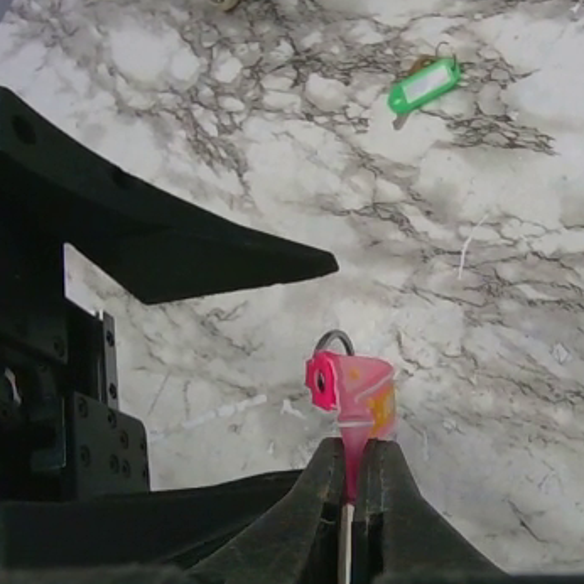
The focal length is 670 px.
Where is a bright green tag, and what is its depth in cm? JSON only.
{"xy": [429, 83], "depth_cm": 40.9}
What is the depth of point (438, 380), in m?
0.363
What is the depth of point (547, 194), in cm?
36.6
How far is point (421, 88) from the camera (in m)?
0.411
